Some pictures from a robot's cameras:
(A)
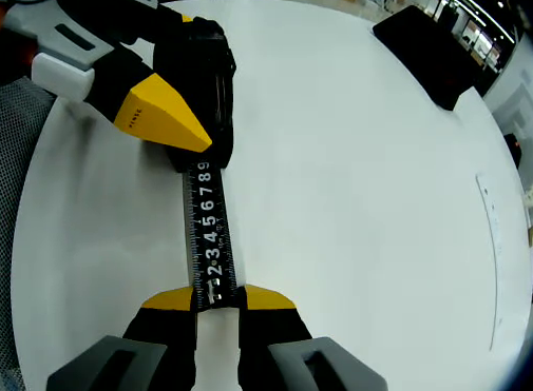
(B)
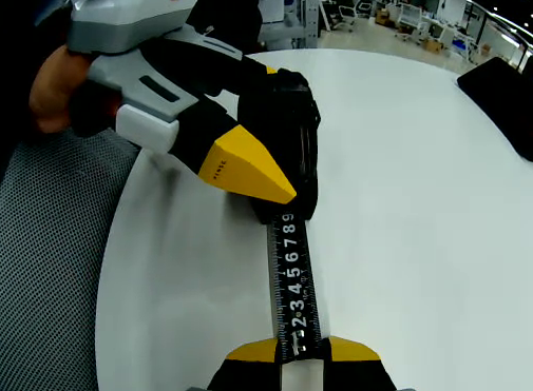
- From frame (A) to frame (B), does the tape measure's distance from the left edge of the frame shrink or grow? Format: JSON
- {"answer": "grow"}
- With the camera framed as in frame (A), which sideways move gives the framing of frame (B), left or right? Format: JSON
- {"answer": "left"}
